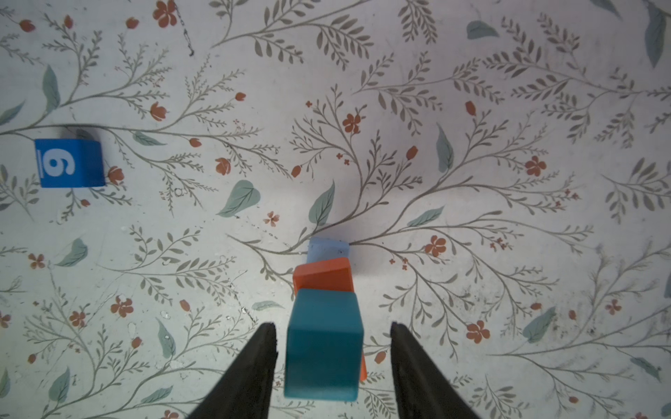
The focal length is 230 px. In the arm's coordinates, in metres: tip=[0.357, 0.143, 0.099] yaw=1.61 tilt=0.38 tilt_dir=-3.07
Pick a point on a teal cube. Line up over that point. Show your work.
Teal cube: pixel (323, 345)
Spot straight below the gripper: (330, 337)
Gap right in the image: about -0.002 m
Gap up in the image: about 0.003 m
Image right, in the arm's axes = (cos(yaw), sin(yaw)) = (cos(1.61), sin(1.61)) = (-0.039, 0.999)
Image up, in the arm's axes = (-sin(yaw), cos(yaw)) = (-0.999, -0.039)
Move = gap right * image right + gap up * image up = -0.002 * (-0.039, 0.999) + 0.003 * (-0.999, -0.039) = (-0.003, -0.002) m
Target = tip + move = (0.357, 0.143) + (-0.003, -0.002) = (0.354, 0.141) m
Distance to move = sqrt((-0.003)^2 + (-0.002)^2) = 0.004 m
Lined up before the move (within 0.02 m)? 0.004 < 0.02, so yes
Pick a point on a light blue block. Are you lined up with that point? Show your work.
Light blue block: pixel (329, 248)
Spot straight below the gripper: (330, 337)
Gap right in the image: about -0.001 m
Gap up in the image: about 0.016 m
Image right, in the arm's axes = (cos(yaw), sin(yaw)) = (cos(1.61), sin(1.61)) = (-0.039, 0.999)
Image up, in the arm's axes = (-sin(yaw), cos(yaw)) = (-0.999, -0.039)
Move = gap right * image right + gap up * image up = -0.001 * (-0.039, 0.999) + 0.016 * (-0.999, -0.039) = (-0.016, -0.002) m
Target = tip + move = (0.357, 0.143) + (-0.016, -0.002) = (0.341, 0.141) m
Distance to move = sqrt((-0.016)^2 + (-0.002)^2) = 0.016 m
Lined up (within 0.02 m)? 0.016 < 0.02, so yes
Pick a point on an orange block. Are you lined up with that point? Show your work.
Orange block: pixel (323, 276)
Spot straight below the gripper: (330, 337)
Gap right in the image: about -0.003 m
Gap up in the image: about 0.016 m
Image right, in the arm's axes = (cos(yaw), sin(yaw)) = (cos(1.61), sin(1.61)) = (-0.039, 0.999)
Image up, in the arm's axes = (-sin(yaw), cos(yaw)) = (-0.999, -0.039)
Move = gap right * image right + gap up * image up = -0.003 * (-0.039, 0.999) + 0.016 * (-0.999, -0.039) = (-0.016, -0.004) m
Target = tip + move = (0.357, 0.143) + (-0.016, -0.004) = (0.341, 0.139) m
Distance to move = sqrt((-0.016)^2 + (-0.004)^2) = 0.016 m
Lined up (within 0.02 m)? 0.016 < 0.02, so yes
